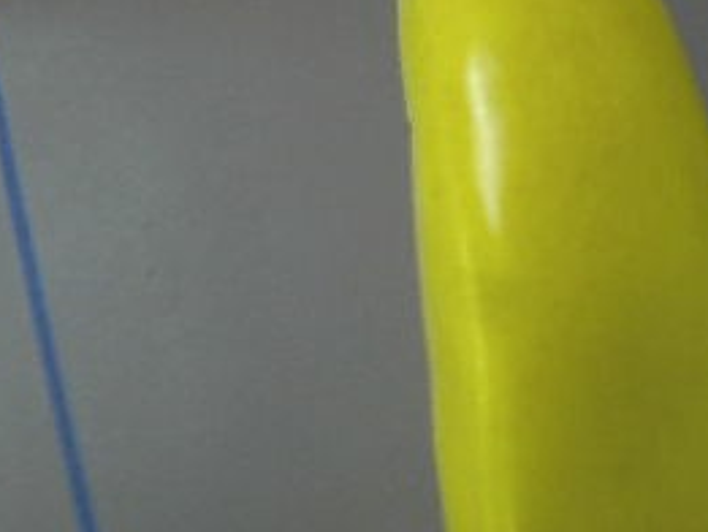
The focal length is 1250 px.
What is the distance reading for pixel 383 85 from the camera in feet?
1.515

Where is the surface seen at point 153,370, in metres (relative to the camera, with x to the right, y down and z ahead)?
(-0.081, 0.042, 0.539)

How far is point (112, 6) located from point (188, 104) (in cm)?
7.2

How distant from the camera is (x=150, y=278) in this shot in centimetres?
54.3

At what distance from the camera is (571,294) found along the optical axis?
0.115m

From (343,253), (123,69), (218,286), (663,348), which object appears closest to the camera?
(663,348)

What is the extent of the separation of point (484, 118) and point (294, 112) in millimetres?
374

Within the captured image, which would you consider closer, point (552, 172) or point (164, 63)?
point (552, 172)

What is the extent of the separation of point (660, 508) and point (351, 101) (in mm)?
370

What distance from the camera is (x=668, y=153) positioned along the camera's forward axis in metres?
0.121

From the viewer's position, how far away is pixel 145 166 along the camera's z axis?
0.549 m

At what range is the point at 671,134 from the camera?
0.122 m

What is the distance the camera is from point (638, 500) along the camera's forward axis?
11.4 centimetres

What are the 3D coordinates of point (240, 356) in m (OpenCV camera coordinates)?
(-0.043, 0.035, 0.506)

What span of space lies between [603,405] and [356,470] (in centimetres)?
35.4

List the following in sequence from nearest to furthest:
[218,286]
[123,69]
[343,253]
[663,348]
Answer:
[663,348]
[343,253]
[218,286]
[123,69]

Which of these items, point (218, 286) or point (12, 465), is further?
point (12, 465)

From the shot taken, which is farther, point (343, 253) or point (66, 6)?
point (66, 6)

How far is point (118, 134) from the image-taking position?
22.16 inches

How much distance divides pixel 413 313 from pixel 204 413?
112 millimetres

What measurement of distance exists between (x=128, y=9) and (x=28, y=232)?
11.5 cm

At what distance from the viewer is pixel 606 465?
0.114 meters

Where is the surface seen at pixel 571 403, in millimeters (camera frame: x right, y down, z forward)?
(20, 12, 114)
